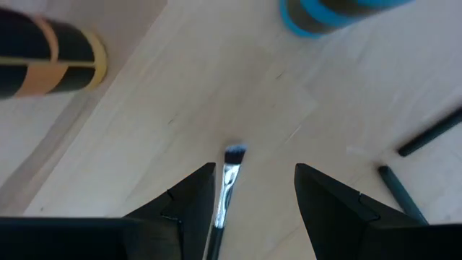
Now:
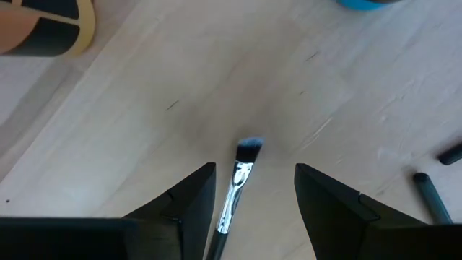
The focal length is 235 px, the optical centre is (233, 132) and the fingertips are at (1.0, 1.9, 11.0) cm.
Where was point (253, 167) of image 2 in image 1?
[240, 168]
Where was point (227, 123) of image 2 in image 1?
[216, 131]
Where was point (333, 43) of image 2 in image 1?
[295, 64]
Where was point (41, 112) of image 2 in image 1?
[68, 133]
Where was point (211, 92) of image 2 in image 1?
[202, 107]
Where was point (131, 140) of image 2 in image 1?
[142, 148]
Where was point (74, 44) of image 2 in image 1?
[92, 80]
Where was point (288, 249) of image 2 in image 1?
[277, 239]
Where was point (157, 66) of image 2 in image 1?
[158, 89]
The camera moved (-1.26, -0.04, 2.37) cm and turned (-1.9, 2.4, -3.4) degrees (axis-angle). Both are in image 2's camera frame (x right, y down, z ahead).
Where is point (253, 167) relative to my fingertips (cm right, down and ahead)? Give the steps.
In image 1: (240, 168)
Lens distortion: small
With the camera's turn undone = (240, 168) rotated by (1.9, -2.4, 3.4) degrees = (228, 160)
Parallax in x = 228 - 253 = -25 px
Pixels from centre = 228 - 233 = -5 px
Depth = (focal length * move right - pixels from centre * move ahead) / parallax = (235 * (-1.26) - (-5) * 2.37) / (-25) = (-296.1 - (-11.85)) / (-25) = -284.25 / (-25) = 11.4 cm
Right of the camera = (x - centre x) * depth / focal length = (253 - 233) * 11.4 / 235 = 1.0 cm
Down from the camera = (y - centre y) * depth / focal length = (167 - 132) * 11.4 / 235 = 1.7 cm
From the fingertips = (right, down, depth) - fingertips = (1.0, 1.7, 11.4) - (1.0, 1.9, 11.0) = (0.0, -0.2, 0.4) cm
Between the fingers? yes
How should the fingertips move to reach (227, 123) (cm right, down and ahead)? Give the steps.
In image 1: (216, 131)
Lens distortion: small
With the camera's turn undone = (216, 131) rotated by (1.9, -2.4, 3.4) degrees = (206, 122)
Parallax in x = 206 - 227 = -21 px
Pixels from centre = 206 - 233 = -27 px
Depth = (focal length * move right - pixels from centre * move ahead) / parallax = (235 * (-1.26) - (-27) * 2.37) / (-21) = (-296.1 - (-63.99)) / (-21) = -232.11 / (-21) = 11.1 cm
Right of the camera = (x - centre x) * depth / focal length = (227 - 233) * 11.1 / 235 = -0.3 cm
Down from the camera = (y - centre y) * depth / focal length = (123 - 132) * 11.1 / 235 = -0.4 cm
From the fingertips = (right, down, depth) - fingertips = (-0.3, -0.4, 11.1) - (1.0, 1.9, 11.0) = (-1.3, -2.3, 0.1) cm
Between the fingers? no
